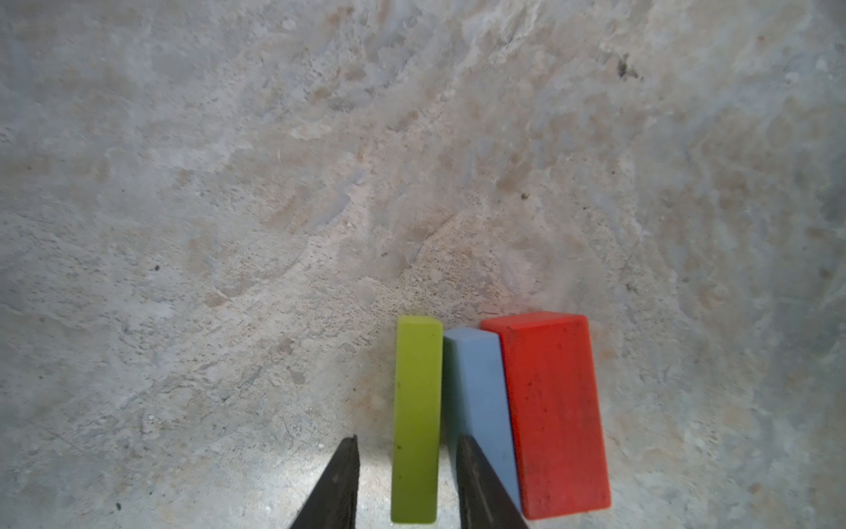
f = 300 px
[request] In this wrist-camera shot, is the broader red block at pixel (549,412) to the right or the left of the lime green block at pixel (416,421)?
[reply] right
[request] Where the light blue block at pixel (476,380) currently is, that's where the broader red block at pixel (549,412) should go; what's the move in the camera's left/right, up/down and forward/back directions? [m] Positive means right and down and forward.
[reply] (-0.024, -0.010, 0.000)
